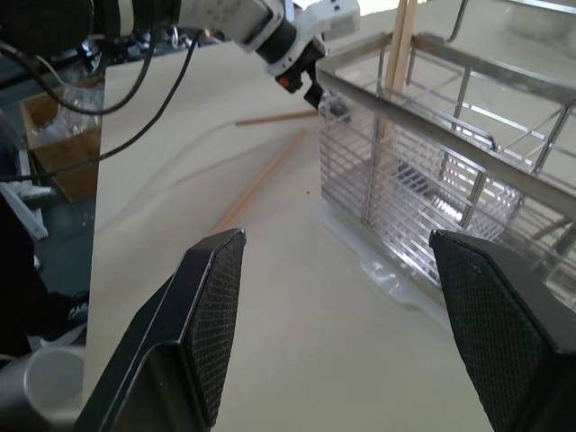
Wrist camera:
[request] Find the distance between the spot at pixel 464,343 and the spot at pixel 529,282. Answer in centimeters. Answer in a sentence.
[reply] The segment joining the spot at pixel 464,343 and the spot at pixel 529,282 has a length of 2.2 cm.
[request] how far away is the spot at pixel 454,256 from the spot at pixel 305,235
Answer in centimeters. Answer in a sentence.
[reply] The distance separating the spot at pixel 305,235 and the spot at pixel 454,256 is roughly 23.1 cm.
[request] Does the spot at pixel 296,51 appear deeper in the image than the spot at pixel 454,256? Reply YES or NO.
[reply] YES
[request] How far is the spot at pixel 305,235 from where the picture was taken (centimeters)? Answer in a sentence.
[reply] The distance between the lens and the spot at pixel 305,235 is 31.7 cm.
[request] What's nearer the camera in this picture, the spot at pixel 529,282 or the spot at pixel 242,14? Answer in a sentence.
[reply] In the comparison between the spot at pixel 529,282 and the spot at pixel 242,14, the closer to the camera is the spot at pixel 529,282.
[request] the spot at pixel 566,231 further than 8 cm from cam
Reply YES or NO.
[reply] YES
